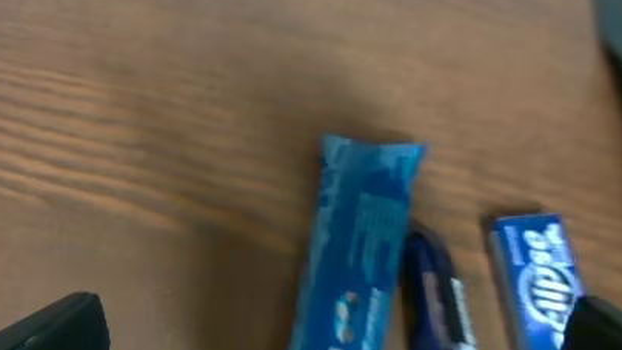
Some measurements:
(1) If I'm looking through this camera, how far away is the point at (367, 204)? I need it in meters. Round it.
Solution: approx. 0.24 m
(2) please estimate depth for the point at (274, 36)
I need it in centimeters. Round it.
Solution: approx. 33 cm
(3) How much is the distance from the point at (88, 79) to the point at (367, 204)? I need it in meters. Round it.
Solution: approx. 0.18 m
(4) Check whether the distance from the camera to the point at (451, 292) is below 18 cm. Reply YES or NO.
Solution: NO
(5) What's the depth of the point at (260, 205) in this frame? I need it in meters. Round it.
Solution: approx. 0.28 m
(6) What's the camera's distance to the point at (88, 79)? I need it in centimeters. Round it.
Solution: approx. 30 cm
